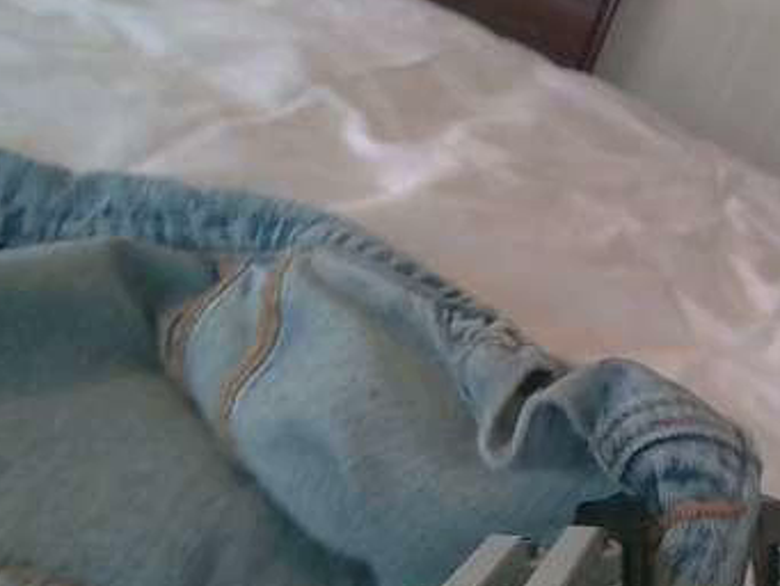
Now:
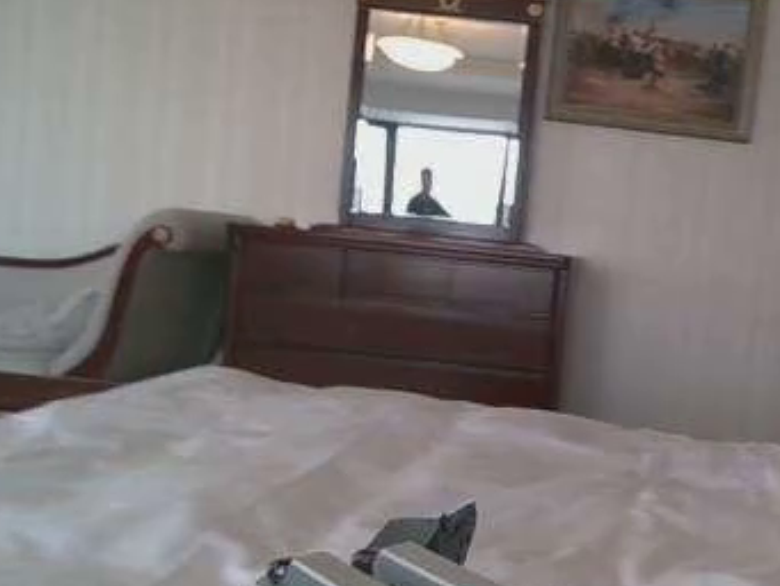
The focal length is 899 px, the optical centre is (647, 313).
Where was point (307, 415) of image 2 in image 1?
[383, 9]
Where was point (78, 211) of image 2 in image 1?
out of view
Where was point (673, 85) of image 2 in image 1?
out of view
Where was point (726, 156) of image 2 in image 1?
out of view
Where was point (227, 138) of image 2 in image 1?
out of view
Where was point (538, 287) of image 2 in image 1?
out of view
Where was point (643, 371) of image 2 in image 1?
[670, 92]
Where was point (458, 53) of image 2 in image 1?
out of view
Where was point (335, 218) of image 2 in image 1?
out of view
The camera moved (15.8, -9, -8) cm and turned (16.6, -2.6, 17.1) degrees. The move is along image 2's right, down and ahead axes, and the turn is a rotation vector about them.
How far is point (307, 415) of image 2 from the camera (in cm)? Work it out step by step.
In image 1: (383, 9)
Lens distortion: small
With the camera's turn undone = (383, 9) rotated by (-16.6, 2.6, -17.1) degrees = (400, 358)
Shift in x = 400 − 307 = 93 px
Pixels from centre = 400 − 647 = -247 px
Depth = (focal length × move right − pixels from centre × move ahead) / shift = (899 × 15.8 − (-247) × (-8)) / 93 = (14204.2 − 1976) / 93 = 12228.2 / 93 = 131.5 cm
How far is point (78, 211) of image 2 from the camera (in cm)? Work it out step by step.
In image 1: out of view, so can't triangulate
Depth by eye ≈ 347.2 cm
